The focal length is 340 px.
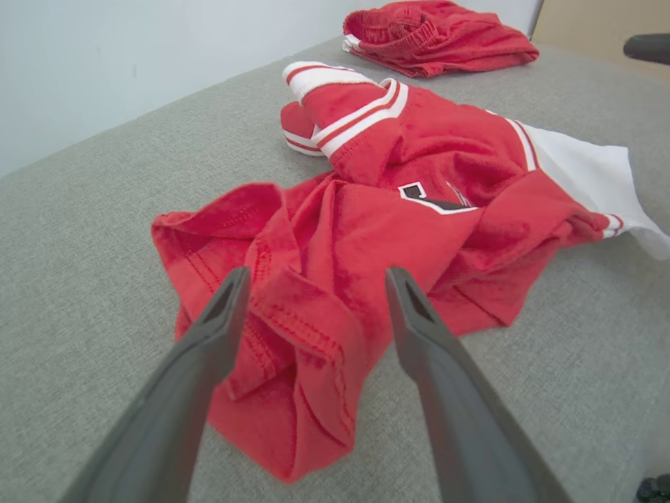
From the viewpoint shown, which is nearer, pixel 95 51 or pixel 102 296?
pixel 102 296

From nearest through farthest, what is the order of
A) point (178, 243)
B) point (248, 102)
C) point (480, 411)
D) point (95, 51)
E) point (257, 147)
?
1. point (480, 411)
2. point (178, 243)
3. point (257, 147)
4. point (248, 102)
5. point (95, 51)

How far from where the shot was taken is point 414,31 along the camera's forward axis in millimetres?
311

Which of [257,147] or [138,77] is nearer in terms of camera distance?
[257,147]

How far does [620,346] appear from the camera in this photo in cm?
17.3

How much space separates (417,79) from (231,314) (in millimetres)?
330

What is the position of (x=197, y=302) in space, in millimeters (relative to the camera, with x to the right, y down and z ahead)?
(-62, 23, 151)

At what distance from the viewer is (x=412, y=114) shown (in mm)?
212

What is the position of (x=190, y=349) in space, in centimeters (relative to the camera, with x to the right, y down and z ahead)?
(-3.2, 2.2, 7.4)

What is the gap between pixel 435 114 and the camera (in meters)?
0.215

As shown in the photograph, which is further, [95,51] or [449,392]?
[95,51]

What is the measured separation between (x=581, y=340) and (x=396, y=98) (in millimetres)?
167

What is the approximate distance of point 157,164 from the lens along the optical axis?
255 millimetres

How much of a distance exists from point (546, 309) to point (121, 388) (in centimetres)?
21.0

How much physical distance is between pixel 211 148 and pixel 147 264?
0.120m

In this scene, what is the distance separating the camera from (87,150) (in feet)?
0.940

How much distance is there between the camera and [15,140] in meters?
0.384

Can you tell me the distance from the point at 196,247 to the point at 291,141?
0.112m

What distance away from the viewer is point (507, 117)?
0.294 m

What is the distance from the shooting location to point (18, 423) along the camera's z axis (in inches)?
5.33

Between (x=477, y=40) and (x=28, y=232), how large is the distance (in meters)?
0.417

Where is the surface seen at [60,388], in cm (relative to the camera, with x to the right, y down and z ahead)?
(-12.4, 6.2, 14.5)

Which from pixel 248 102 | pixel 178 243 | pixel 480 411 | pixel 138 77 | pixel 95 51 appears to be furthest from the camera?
pixel 138 77
